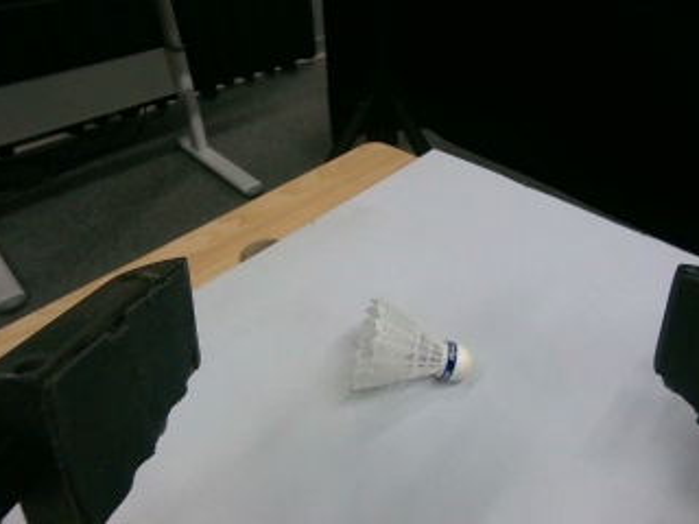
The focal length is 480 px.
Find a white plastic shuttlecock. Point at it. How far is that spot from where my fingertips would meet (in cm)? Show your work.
Where the fingertips would meet: at (425, 290), depth: about 11.2 cm
White plastic shuttlecock: at (403, 354), depth: about 29.8 cm
Ahead = object depth - fingertip depth = 29.8 - 11.2 = 18.6 cm
Right of the fingertips: about 0.3 cm
Down from the fingertips: about 5.2 cm
Distance = sqrt(ahead^2 + right^2 + down^2) = sqrt(18.6^2 + 0.3^2 + 5.2^2) = 19.3 cm
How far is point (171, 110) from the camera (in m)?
2.109
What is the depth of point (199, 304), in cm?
38.0
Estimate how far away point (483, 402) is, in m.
0.317
